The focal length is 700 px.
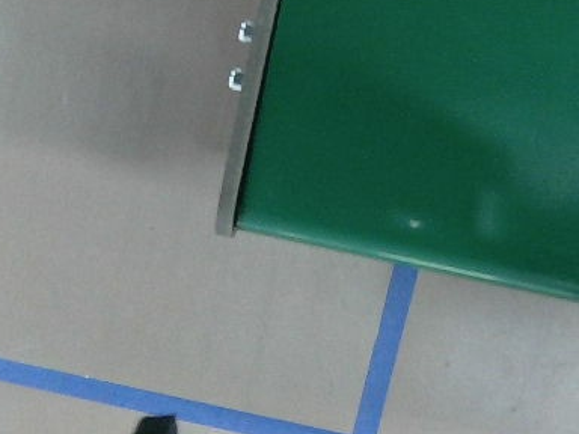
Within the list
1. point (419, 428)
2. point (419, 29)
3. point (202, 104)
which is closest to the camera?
point (419, 29)

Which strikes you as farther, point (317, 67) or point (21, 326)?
point (21, 326)

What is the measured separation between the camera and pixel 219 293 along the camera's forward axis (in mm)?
285

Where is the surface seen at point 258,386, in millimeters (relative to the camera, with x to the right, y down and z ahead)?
(-12, 69, 293)

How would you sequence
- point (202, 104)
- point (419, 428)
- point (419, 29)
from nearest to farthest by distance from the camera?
point (419, 29) → point (202, 104) → point (419, 428)

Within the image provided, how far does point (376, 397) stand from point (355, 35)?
0.532 feet

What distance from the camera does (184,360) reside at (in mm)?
293

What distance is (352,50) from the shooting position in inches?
7.41

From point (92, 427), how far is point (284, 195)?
0.160 meters

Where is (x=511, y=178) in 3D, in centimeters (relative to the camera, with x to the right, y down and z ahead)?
(6.3, -1.1, 19.4)

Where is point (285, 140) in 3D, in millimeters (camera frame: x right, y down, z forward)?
(-1, -21, 196)

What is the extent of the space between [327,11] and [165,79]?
9.8 cm

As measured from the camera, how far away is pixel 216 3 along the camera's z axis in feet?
0.842

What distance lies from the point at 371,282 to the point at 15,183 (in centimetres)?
14.4

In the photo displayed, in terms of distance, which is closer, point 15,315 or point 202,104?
point 202,104

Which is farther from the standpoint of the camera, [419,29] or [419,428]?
[419,428]

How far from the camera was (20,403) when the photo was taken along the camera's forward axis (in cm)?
30.3

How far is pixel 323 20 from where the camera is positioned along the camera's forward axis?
7.35 inches

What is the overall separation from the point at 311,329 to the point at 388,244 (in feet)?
0.303

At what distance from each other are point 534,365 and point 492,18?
15.8cm

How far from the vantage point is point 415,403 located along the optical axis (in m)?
0.290

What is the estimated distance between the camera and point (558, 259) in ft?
0.651

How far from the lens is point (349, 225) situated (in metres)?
0.202
